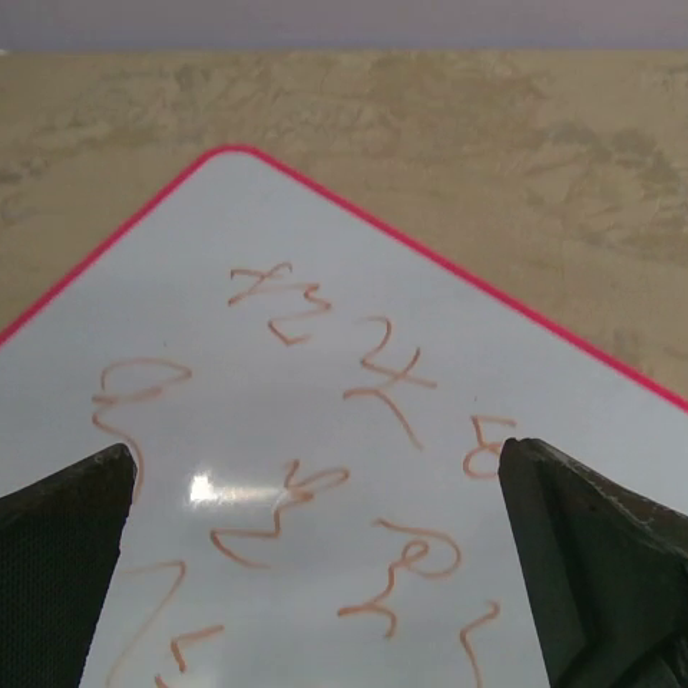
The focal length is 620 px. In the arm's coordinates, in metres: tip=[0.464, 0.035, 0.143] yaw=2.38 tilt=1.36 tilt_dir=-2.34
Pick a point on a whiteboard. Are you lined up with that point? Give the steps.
Whiteboard: at (311, 371)
Going straight down, the gripper lands at: (337, 555)
Gap right in the image ≈ -0.014 m
Gap up in the image ≈ 0.084 m
Image right, in the arm's axes = (cos(yaw), sin(yaw)) = (cos(2.38), sin(2.38)) = (-0.724, 0.690)
Image up, in the arm's axes = (-sin(yaw), cos(yaw)) = (-0.690, -0.724)
Move = gap right × image right + gap up × image up = -0.014 × (-0.724, 0.690) + 0.084 × (-0.690, -0.724) = (-0.048, -0.070) m
Goal = tip + move = (0.464, 0.035) + (-0.048, -0.070) = (0.416, -0.035) m
Length of the move = √((-0.048)² + (-0.070)²) = 0.085 m
Lined up (within 0.02 m)? 0.085 ≥ 0.02, so no
